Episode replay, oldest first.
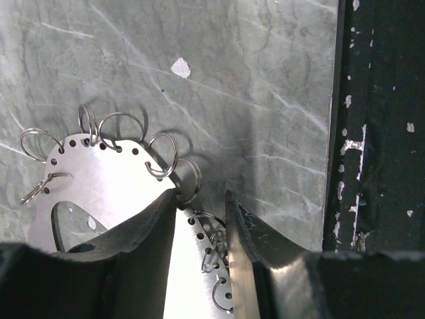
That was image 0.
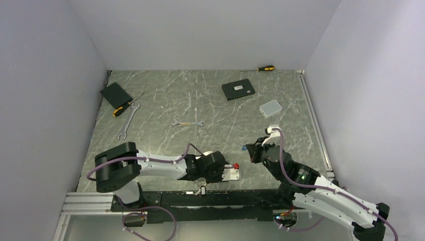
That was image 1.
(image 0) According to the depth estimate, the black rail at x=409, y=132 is 5.1 inches from the camera.
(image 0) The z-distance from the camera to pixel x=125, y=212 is 6.6 inches.
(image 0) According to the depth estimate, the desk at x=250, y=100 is 5.5 inches from the camera.
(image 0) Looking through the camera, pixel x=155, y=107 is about 5.9 inches away.
